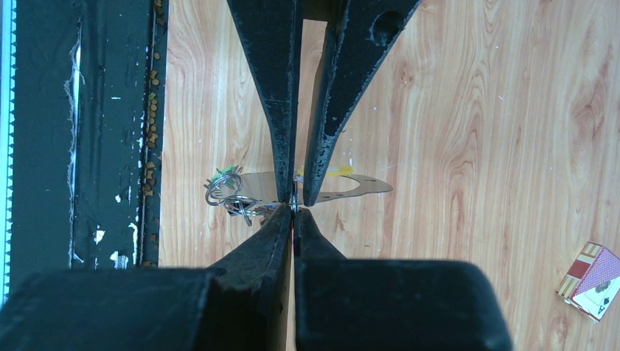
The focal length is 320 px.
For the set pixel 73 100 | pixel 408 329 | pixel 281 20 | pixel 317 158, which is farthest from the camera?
pixel 73 100

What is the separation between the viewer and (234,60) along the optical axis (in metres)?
0.343

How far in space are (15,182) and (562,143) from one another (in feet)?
2.151

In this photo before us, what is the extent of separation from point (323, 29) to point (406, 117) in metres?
0.143

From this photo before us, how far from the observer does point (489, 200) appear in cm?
41.9

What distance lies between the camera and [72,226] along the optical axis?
322 millimetres

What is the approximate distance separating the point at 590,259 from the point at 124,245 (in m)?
0.602

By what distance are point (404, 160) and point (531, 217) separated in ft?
0.684

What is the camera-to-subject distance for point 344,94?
0.095m

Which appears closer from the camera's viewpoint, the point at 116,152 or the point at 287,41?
the point at 287,41

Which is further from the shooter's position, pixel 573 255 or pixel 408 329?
pixel 573 255

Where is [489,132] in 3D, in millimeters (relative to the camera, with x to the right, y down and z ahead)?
(233, -56, 411)

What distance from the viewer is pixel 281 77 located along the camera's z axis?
91 mm

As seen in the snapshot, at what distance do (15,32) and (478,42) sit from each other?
50.7 centimetres

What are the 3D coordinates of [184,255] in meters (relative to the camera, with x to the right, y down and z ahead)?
(-0.139, 0.089, 0.349)

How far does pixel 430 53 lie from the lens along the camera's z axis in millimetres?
387

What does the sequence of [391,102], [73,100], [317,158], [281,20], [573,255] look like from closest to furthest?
[281,20] → [317,158] → [73,100] → [391,102] → [573,255]

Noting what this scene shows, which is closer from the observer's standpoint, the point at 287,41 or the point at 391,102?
the point at 287,41

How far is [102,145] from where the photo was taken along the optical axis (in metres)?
0.323

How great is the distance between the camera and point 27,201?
12.27 inches

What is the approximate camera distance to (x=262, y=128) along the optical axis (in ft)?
1.164

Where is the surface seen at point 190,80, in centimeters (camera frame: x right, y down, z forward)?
(-12.8, -10.2, 33.6)

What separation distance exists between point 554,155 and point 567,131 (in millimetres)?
38
